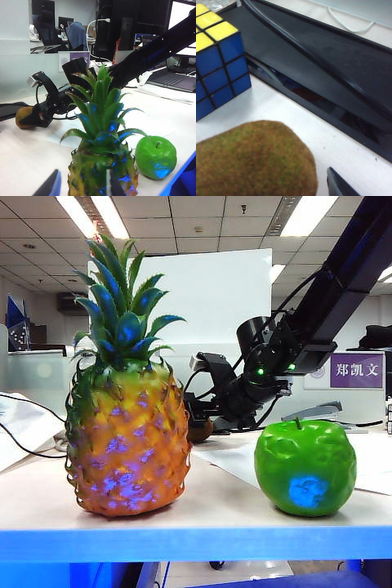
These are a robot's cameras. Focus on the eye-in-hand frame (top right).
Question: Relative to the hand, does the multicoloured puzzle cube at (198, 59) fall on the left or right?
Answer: Left.

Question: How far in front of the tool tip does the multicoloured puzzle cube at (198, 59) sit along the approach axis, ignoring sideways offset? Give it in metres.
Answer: 0.048 m.

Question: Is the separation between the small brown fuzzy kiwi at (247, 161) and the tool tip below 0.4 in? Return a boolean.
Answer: False

